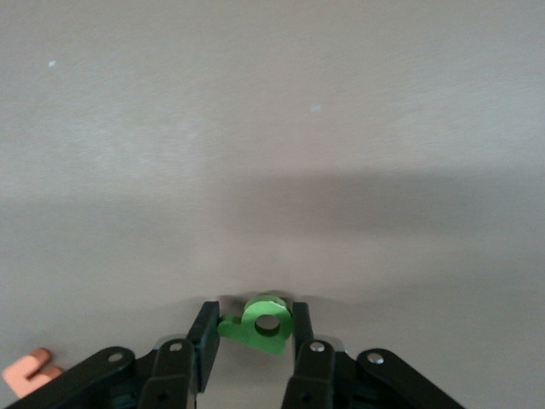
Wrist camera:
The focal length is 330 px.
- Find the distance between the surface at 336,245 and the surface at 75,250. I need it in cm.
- 13.1 centimetres
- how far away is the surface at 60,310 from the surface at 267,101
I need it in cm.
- 14.9 centimetres
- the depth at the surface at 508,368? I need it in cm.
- 16.9 centimetres
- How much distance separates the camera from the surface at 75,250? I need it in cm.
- 16.5 centimetres
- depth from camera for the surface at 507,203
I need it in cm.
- 15.9 centimetres
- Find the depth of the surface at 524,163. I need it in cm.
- 15.7 centimetres
